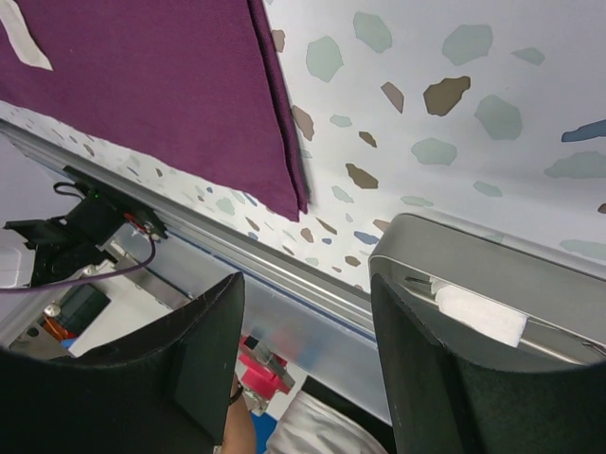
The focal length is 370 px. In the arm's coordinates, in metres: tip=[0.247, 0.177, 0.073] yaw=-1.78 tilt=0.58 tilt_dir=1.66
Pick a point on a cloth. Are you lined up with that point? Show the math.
Cloth: at (175, 80)
Going straight down, the gripper lands at: (382, 167)
Offset right in the picture ≈ -0.130 m
Offset up in the picture ≈ 0.000 m
Picture right, in the arm's axes = (cos(yaw), sin(yaw)) = (cos(-1.78), sin(-1.78)) = (-0.208, -0.978)
Picture up, in the arm's axes = (-sin(yaw), cos(yaw)) = (0.978, -0.208)
Move = offset right * picture right + offset up * picture up = -0.130 * (-0.208, -0.978) + 0.000 * (0.978, -0.208) = (0.027, 0.127) m
Target = tip + move = (0.247, 0.177) + (0.027, 0.127) = (0.274, 0.304) m
Length of the move = sqrt(0.027^2 + 0.127^2) = 0.130 m
Lined up (within 0.02 m)? 0.130 >= 0.02, so no
